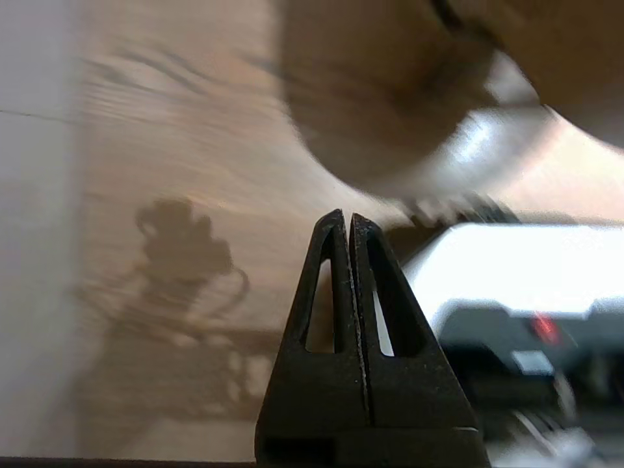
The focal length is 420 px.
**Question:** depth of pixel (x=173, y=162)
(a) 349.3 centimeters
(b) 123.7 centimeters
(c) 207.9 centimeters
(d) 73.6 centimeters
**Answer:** (d) 73.6 centimeters

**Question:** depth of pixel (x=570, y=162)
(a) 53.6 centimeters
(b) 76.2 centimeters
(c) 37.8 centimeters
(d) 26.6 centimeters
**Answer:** (b) 76.2 centimeters

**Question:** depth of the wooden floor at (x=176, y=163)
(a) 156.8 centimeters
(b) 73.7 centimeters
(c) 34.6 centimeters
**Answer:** (b) 73.7 centimeters

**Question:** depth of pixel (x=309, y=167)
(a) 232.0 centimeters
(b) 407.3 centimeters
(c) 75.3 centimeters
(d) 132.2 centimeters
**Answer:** (c) 75.3 centimeters

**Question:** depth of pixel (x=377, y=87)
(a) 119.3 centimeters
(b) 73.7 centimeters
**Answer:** (b) 73.7 centimeters

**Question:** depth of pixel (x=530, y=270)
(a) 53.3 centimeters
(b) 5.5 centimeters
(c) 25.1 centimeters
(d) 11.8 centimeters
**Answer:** (a) 53.3 centimeters

